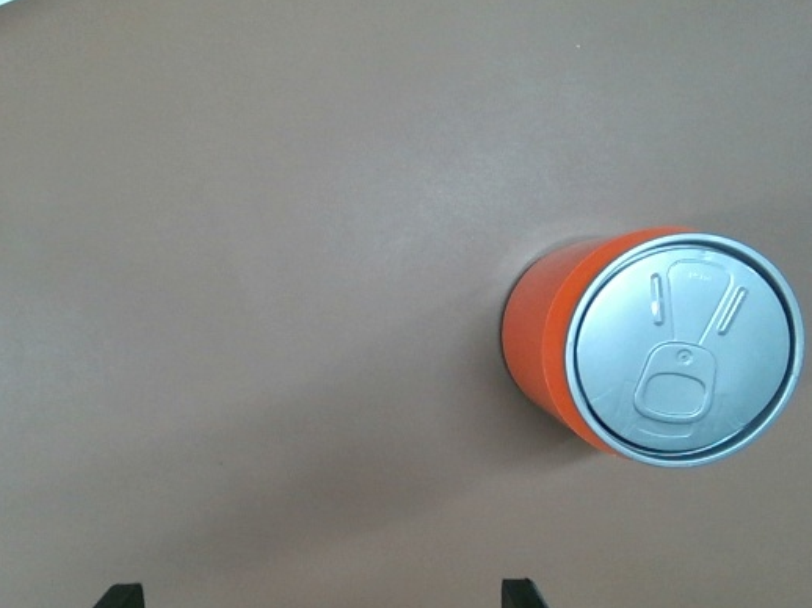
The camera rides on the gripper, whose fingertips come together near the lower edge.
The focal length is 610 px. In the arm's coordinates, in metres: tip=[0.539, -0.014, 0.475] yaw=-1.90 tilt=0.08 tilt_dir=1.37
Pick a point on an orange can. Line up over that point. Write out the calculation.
Orange can: at (673, 347)
Where the gripper would land: (384, 368)
Gap right in the image ≈ 0.208 m
Gap up in the image ≈ 0.040 m
Image right, in the arm's axes = (cos(yaw), sin(yaw)) = (cos(-1.90), sin(-1.90)) = (-0.323, -0.946)
Image up, in the arm's axes = (-sin(yaw), cos(yaw)) = (0.946, -0.323)
Move = gap right · image right + gap up · image up = 0.208 · (-0.323, -0.946) + 0.040 · (0.946, -0.323) = (-0.029, -0.210) m
Goal = tip + move = (0.539, -0.014) + (-0.029, -0.210) = (0.510, -0.224) m
Distance to move = √((-0.029)² + (-0.210)²) = 0.212 m
Lined up before the move (within 0.02 m)? 0.212 ≥ 0.02, so no
